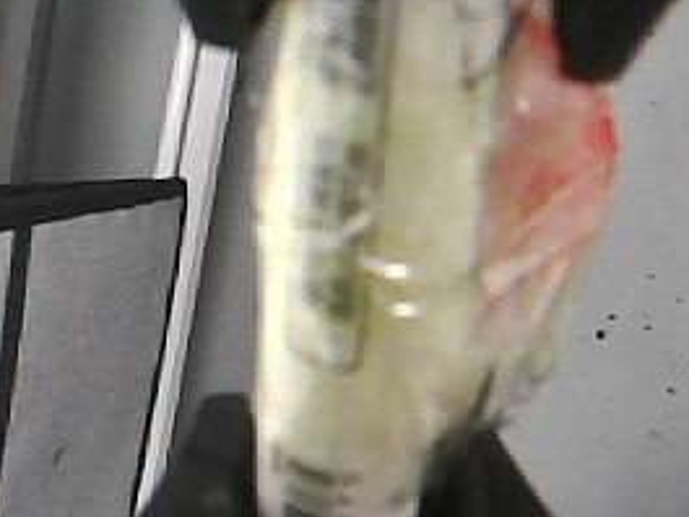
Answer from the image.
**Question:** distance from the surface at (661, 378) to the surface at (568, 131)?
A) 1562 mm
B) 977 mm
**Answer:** B) 977 mm

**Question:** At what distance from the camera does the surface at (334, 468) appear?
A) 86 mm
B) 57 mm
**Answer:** A) 86 mm

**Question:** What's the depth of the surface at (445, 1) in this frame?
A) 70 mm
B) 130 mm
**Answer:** A) 70 mm

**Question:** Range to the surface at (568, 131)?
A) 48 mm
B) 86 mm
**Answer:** B) 86 mm

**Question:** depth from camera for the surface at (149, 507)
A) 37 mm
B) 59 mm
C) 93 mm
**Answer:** C) 93 mm

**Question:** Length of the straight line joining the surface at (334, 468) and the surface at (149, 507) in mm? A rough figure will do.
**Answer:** 16 mm

